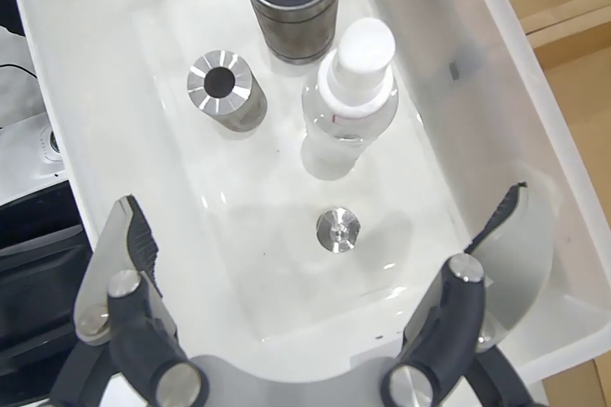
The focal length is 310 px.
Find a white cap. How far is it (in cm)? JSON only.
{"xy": [355, 75], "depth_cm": 8.3}
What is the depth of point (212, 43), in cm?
22.5
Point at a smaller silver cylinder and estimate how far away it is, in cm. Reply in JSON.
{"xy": [223, 87], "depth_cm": 17.3}
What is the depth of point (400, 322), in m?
0.208
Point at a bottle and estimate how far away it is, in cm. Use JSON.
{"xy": [349, 104], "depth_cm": 10.1}
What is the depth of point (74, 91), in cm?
14.1
